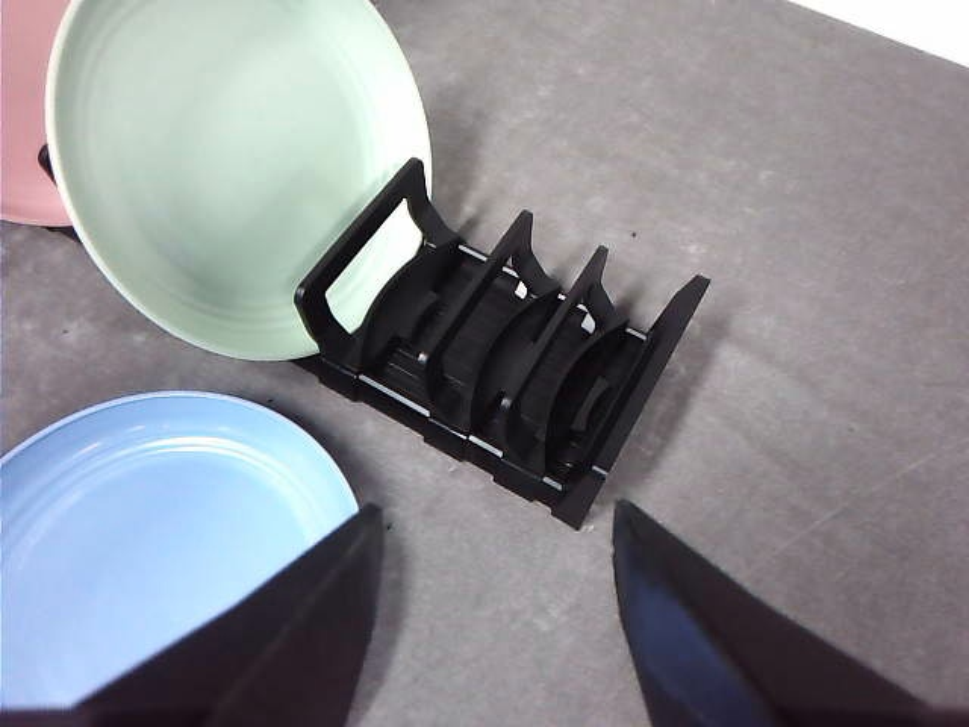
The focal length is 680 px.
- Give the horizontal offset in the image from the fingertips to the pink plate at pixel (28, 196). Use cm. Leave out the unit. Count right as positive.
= -25.8
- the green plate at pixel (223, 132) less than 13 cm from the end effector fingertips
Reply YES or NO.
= NO
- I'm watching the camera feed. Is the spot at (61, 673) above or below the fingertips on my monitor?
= below
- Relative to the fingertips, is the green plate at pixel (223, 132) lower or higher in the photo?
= higher
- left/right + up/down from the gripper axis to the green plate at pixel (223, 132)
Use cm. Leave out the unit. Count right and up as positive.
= (-13.3, 5.5)
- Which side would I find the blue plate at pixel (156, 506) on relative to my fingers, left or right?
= left
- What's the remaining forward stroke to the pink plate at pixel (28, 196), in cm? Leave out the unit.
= 28.0
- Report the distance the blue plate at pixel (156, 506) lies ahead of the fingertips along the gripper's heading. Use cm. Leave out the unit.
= 18.2
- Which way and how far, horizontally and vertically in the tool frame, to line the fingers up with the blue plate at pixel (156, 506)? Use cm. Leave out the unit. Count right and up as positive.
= (-16.6, -11.5)
